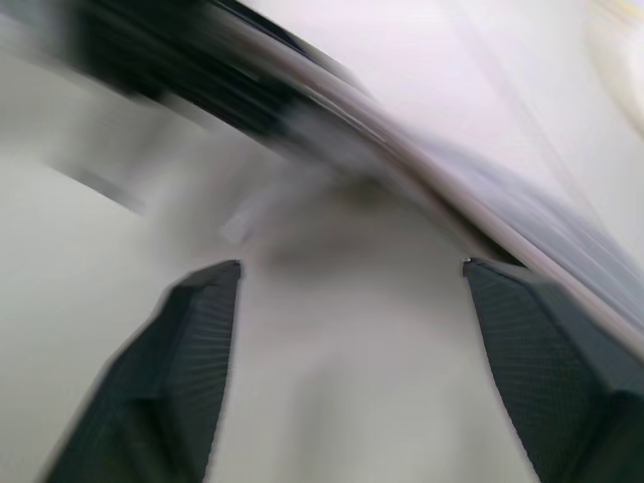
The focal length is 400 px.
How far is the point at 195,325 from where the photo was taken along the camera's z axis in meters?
0.07

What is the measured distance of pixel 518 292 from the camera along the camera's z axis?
7.6 centimetres

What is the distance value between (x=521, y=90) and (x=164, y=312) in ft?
0.99

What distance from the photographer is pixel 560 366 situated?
0.207 ft

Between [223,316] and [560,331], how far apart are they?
63mm

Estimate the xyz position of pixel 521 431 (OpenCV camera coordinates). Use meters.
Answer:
(0.038, 0.035, 0.074)

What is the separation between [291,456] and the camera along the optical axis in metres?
0.13

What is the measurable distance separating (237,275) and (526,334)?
6.5 centimetres

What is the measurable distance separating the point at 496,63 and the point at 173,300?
30.2cm

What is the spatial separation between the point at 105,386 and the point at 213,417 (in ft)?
0.07

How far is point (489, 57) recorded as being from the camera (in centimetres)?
28.9

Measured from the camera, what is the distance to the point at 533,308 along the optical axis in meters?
0.07

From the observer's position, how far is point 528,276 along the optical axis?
7.9cm

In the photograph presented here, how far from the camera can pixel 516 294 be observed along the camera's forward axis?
7.6 centimetres

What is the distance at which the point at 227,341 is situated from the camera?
0.09 meters

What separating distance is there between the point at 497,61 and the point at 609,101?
0.10 meters

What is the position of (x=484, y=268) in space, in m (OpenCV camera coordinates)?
(0.038, 0.006, 0.091)

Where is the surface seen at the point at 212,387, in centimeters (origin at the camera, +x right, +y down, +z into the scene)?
(-2.0, 2.8, 7.5)
